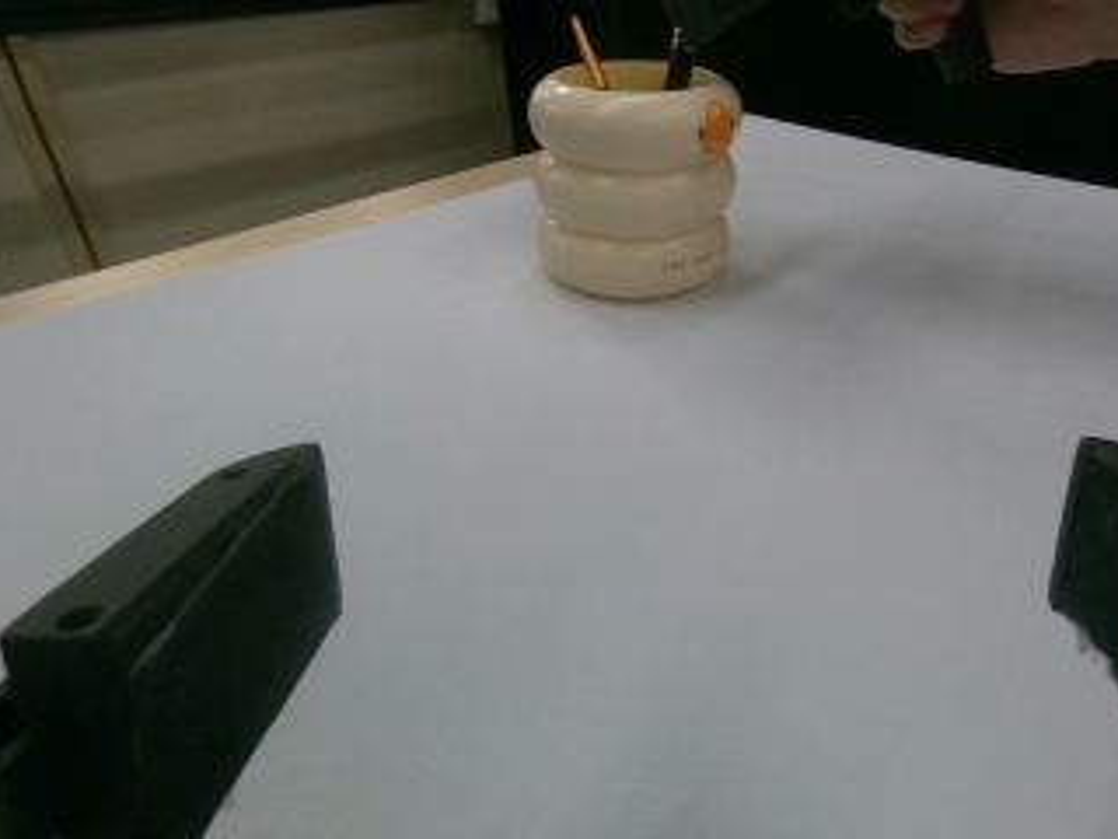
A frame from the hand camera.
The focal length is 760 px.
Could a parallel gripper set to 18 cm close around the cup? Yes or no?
yes

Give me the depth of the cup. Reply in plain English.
Along the camera's viewing axis, the cup is 34.5 cm out.

